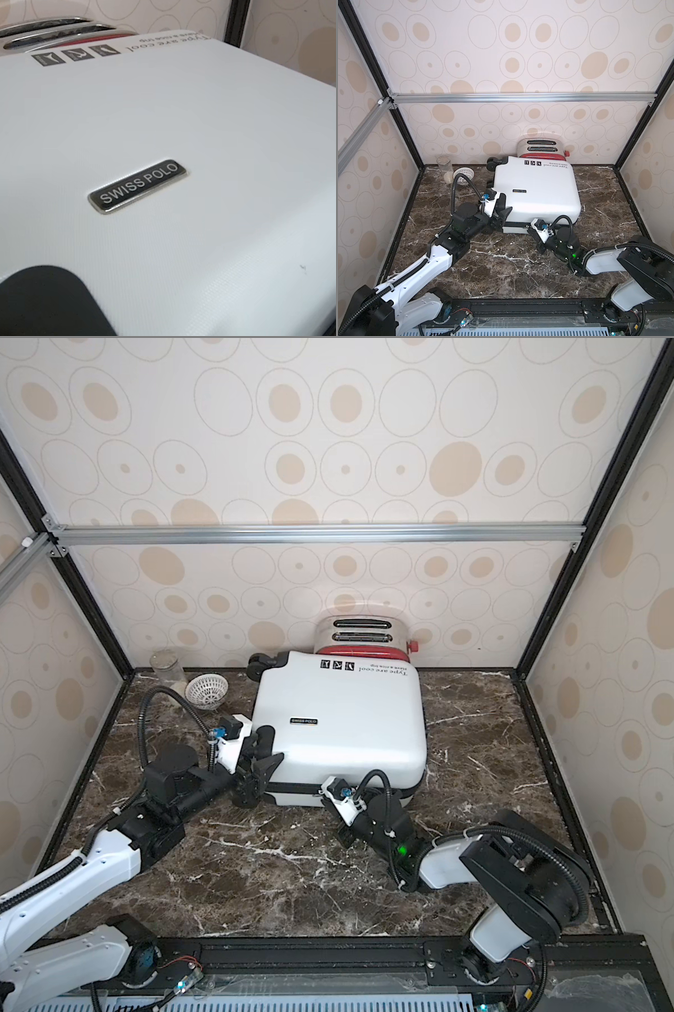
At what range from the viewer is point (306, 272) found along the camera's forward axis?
15.6cm

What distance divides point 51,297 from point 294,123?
0.19 metres

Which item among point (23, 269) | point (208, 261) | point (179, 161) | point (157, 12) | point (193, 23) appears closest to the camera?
point (23, 269)

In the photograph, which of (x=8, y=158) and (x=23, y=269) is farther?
(x=8, y=158)

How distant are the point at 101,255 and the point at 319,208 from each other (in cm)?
11.1

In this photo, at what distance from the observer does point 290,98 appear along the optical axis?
27.6cm

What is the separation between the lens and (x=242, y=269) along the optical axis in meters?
0.14

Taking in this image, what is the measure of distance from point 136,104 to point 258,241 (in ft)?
0.40

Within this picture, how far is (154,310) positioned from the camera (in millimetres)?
118

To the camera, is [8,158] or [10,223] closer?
[10,223]

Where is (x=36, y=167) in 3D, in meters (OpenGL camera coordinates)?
(-0.066, 0.000, -0.166)

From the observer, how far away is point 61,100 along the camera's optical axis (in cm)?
22.5

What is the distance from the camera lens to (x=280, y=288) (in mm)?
146

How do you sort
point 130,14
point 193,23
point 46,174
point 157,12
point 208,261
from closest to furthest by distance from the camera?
point 208,261 < point 46,174 < point 130,14 < point 157,12 < point 193,23

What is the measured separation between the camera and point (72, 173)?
0.544 feet

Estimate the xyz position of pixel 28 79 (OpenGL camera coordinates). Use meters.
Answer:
(-0.103, 0.060, -0.244)

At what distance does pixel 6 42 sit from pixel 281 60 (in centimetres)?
60.3

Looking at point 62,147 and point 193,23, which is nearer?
point 62,147

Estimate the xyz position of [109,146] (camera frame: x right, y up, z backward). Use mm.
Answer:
(-33, 11, -190)

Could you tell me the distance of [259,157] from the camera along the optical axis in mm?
203

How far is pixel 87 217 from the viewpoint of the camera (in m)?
0.15

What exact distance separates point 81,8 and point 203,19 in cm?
31.0

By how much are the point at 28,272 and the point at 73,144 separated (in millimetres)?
84
